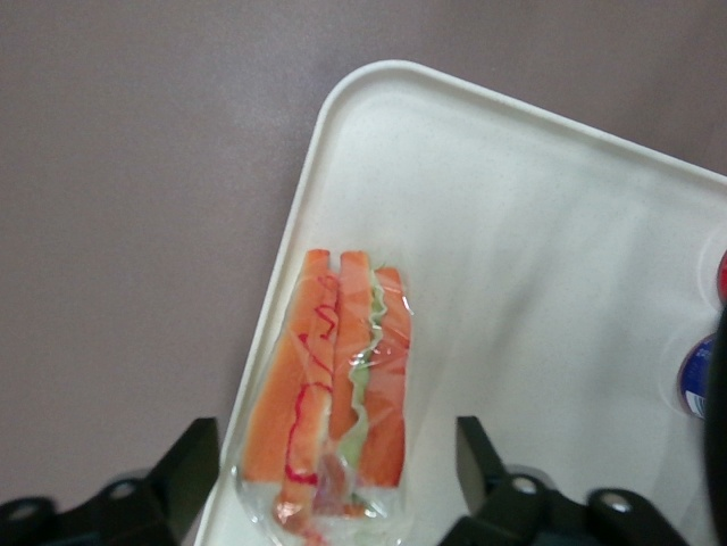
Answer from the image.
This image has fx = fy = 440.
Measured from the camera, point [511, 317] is 21.1cm away.
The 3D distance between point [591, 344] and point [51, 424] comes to 27.0cm.
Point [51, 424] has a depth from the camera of 21.5cm.
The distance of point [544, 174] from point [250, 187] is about 13.5cm.
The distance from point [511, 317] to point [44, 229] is 22.2cm.
